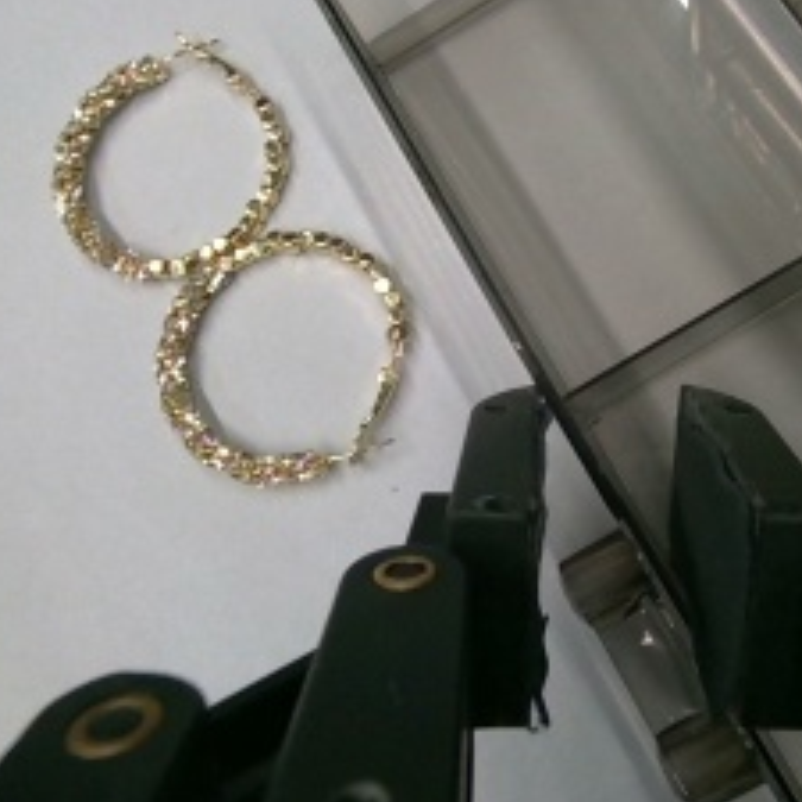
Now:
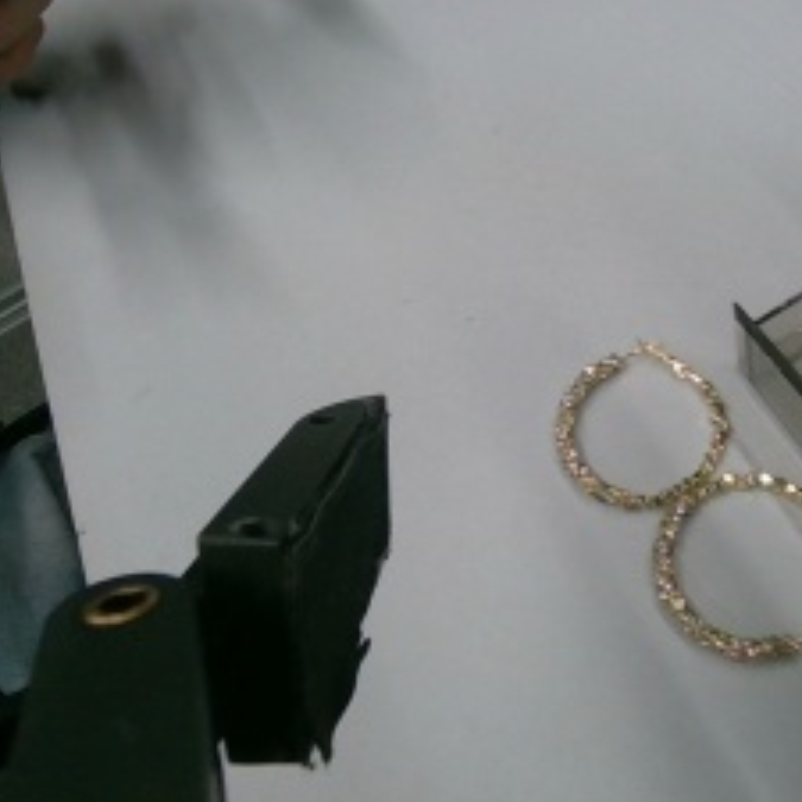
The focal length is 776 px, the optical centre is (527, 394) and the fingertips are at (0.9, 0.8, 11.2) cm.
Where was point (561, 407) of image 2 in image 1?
[73, 132]
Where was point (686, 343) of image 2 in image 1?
[251, 41]
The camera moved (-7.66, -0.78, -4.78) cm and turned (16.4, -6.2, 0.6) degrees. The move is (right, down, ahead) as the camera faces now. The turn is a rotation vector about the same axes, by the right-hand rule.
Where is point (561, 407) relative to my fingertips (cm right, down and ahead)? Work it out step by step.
Match in image 1: (73, 132)
Lens distortion: small
With the camera's turn undone = (73, 132) rotated by (-16.4, 6.2, -0.6) degrees = (197, 375)
Parallax in x = 197 - 561 = -364 px
Pixels from centre = 197 - 527 = -330 px
Depth = (focal length × move right - pixels from centre × move ahead) / parallax = (776 × (-7.66) - (-330) × (-4.78)) / (-364) = (-5944.16 - 1577.4) / (-364) = -7521.56 / (-364) = 20.7 cm
Right of the camera = (x - centre x) × depth / focal length = (561 - 527) × 20.7 / 776 = 0.9 cm
Down from the camera = (y - centre y) × depth / focal length = (407 - 394) × 20.7 / 776 = 0.3 cm
From the fingertips = (right, down, depth) - fingertips = (0.9, 0.3, 20.7) - (0.9, 0.8, 11.2) = (0.0, -0.5, 9.5) cm
Would closing now pinch that exact spot? no
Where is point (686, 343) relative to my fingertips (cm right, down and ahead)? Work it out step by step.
Match in image 1: (251, 41)
Lens distortion: small
With the camera's turn undone = (251, 41) rotated by (-16.4, 6.2, -0.6) degrees = (358, 293)
Parallax in x = 358 - 686 = -328 px
Pixels from centre = 358 - 527 = -169 px
Depth = (focal length × move right - pixels from centre × move ahead) / parallax = (776 × (-7.66) - (-169) × (-4.78)) / (-328) = (-5944.16 - 807.82) / (-328) = -6751.98 / (-328) = 20.6 cm
Right of the camera = (x - centre x) × depth / focal length = (686 - 527) × 20.6 / 776 = 4.2 cm
Down from the camera = (y - centre y) × depth / focal length = (343 - 394) × 20.6 / 776 = -1.4 cm
From the fingertips = (right, down, depth) - fingertips = (4.2, -1.4, 20.6) - (0.9, 0.8, 11.2) = (3.3, -2.2, 9.4) cm
Would closing now pinch that exact spot? no
